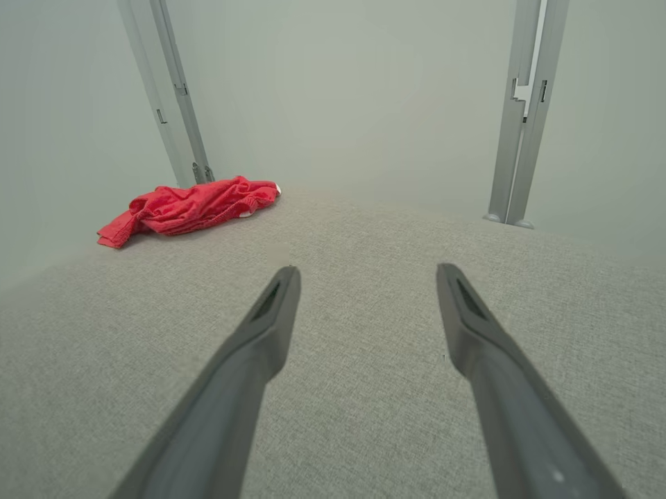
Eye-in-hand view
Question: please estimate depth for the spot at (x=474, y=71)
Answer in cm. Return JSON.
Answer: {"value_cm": 61.4}

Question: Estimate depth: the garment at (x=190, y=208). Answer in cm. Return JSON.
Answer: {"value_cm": 44.2}

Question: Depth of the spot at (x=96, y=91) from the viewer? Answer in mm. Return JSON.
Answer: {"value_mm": 791}

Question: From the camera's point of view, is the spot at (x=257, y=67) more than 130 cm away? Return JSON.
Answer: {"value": false}

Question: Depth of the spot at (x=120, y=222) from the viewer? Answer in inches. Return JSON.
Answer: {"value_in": 18.2}

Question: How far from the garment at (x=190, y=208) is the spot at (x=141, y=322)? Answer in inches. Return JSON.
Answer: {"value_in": 6.7}

